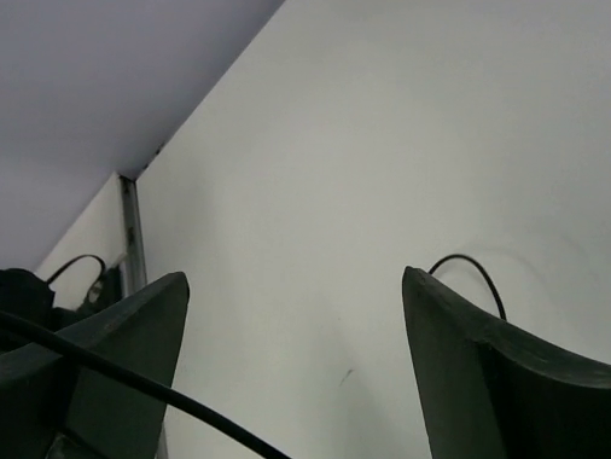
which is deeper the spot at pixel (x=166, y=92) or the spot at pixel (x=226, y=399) The more distant is the spot at pixel (x=166, y=92).
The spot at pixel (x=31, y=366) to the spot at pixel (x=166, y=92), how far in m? approx 0.633 meters
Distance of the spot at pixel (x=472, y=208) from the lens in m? Estimated at 0.283 meters.
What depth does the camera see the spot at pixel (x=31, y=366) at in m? Maybe 0.077 meters.
